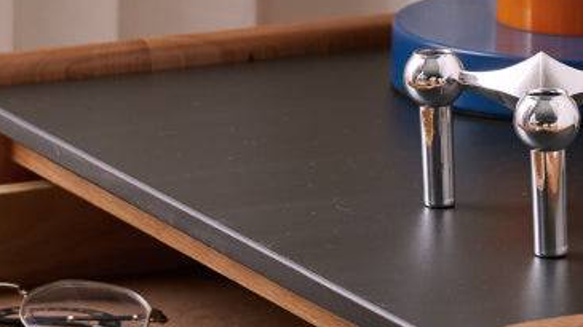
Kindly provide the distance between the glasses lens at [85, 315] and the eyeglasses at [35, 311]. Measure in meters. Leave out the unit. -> 0.02
